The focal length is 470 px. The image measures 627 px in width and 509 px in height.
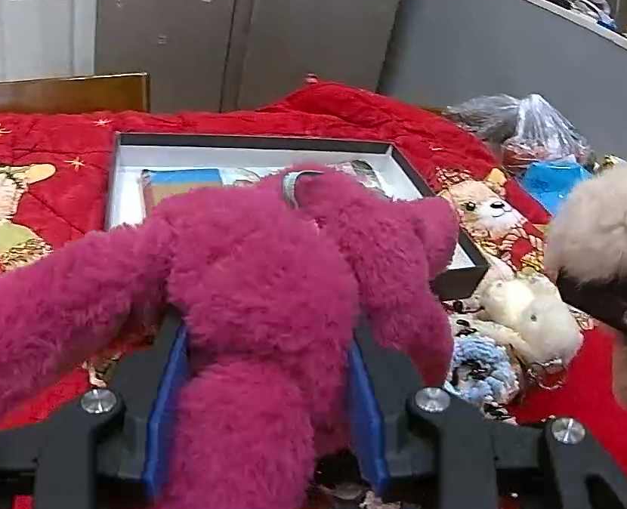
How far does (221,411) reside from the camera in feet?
0.292

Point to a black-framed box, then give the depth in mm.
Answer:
(128, 177), 419 mm

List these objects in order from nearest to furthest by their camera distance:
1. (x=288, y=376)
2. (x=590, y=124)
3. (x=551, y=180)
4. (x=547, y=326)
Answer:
1. (x=288, y=376)
2. (x=547, y=326)
3. (x=551, y=180)
4. (x=590, y=124)

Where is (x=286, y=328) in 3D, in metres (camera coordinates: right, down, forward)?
(-0.006, 0.016, 0.101)

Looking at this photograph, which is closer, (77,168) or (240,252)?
(240,252)

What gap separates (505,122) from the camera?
29.10 inches

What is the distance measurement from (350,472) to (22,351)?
0.218m

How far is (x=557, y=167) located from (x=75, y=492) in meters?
0.616

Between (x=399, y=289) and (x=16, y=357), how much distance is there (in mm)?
97

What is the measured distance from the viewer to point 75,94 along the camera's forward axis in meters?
0.567

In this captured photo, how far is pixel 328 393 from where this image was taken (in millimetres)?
102

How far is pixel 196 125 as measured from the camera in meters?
0.537

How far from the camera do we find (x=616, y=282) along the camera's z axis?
13.2 cm

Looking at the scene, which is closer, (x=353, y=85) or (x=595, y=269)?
(x=595, y=269)

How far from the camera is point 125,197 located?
396mm

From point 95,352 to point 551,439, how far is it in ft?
0.322

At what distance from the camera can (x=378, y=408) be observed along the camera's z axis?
0.277ft

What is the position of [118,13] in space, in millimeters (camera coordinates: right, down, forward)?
(-525, -650, 1059)

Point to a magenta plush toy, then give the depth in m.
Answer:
[264,283], 0.105 m
